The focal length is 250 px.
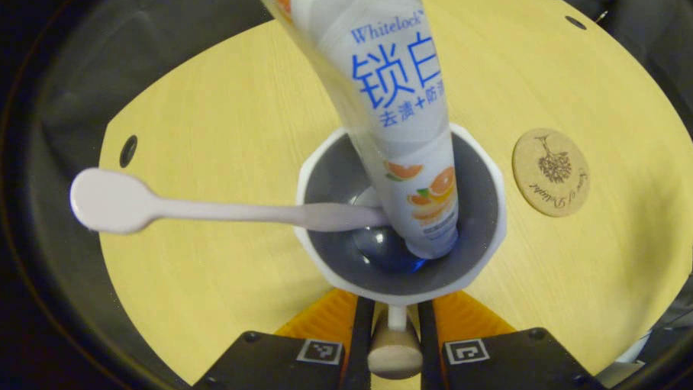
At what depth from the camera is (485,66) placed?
0.206 metres

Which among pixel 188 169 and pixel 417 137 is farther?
pixel 188 169

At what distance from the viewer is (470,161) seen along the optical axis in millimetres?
88

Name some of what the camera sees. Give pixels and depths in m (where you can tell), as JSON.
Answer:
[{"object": "round cork coaster", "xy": [550, 171], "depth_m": 0.169}, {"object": "toothpaste tube", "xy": [388, 93], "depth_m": 0.047}, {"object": "pale toothbrush", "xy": [152, 204]}, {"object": "white cup", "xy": [495, 215], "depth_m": 0.079}, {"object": "desktop", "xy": [220, 124], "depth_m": 0.239}]

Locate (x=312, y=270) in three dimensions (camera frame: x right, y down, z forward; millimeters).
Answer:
(-29, 69, 187)

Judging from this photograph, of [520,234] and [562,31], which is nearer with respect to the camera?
[520,234]

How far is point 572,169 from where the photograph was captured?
16.3 cm

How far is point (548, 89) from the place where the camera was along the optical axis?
187 mm

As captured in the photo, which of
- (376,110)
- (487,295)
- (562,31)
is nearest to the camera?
(376,110)

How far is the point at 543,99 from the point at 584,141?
0.074 meters

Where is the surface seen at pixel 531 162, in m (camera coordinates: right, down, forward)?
(0.168, -0.030, 0.175)

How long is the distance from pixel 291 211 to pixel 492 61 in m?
0.290

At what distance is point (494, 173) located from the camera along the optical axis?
79 mm

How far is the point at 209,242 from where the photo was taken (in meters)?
0.207

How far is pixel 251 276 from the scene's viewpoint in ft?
0.633

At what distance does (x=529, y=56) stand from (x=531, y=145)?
0.165m

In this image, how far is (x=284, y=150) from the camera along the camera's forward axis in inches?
8.52

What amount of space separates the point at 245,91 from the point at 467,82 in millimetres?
250
